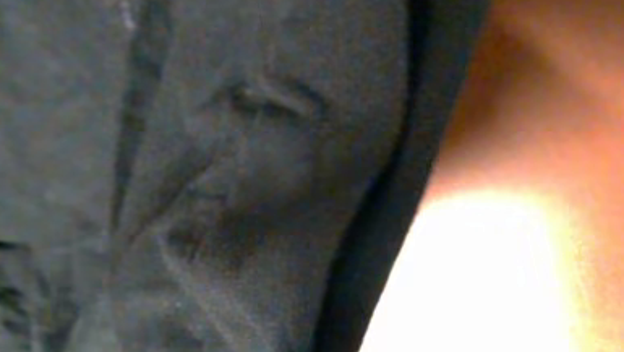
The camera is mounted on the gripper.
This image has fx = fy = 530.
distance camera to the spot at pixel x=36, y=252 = 24 centimetres
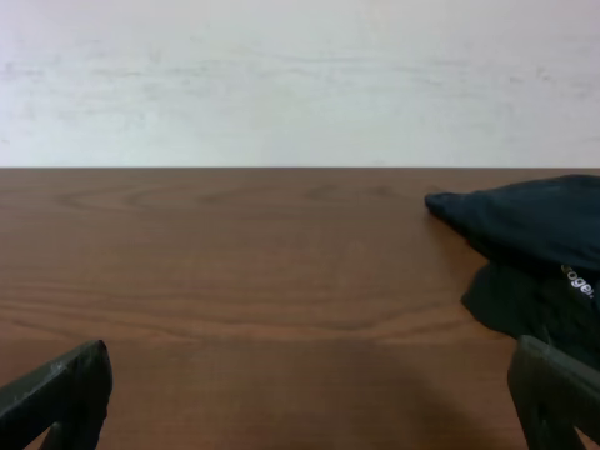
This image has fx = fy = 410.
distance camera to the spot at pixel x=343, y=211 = 50 centimetres
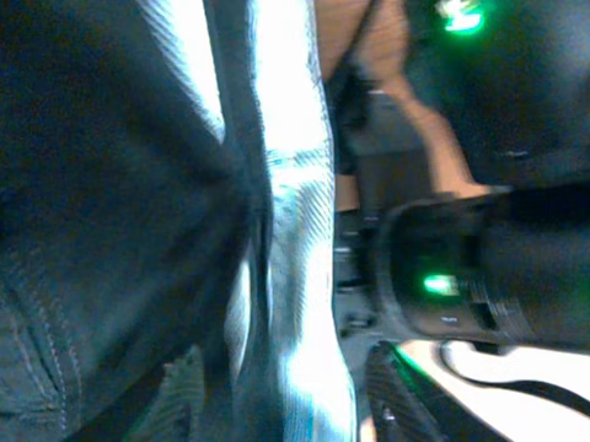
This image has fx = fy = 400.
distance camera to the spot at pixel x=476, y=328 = 13 centimetres
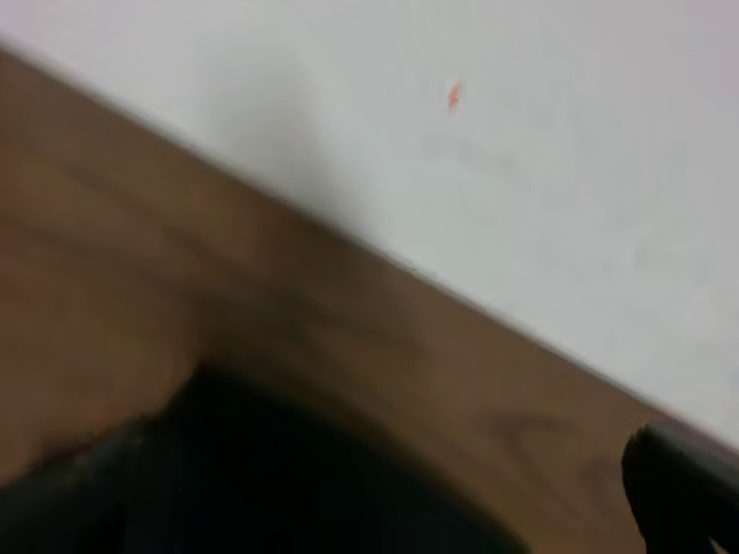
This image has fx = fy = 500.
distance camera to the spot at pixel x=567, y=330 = 44 centimetres
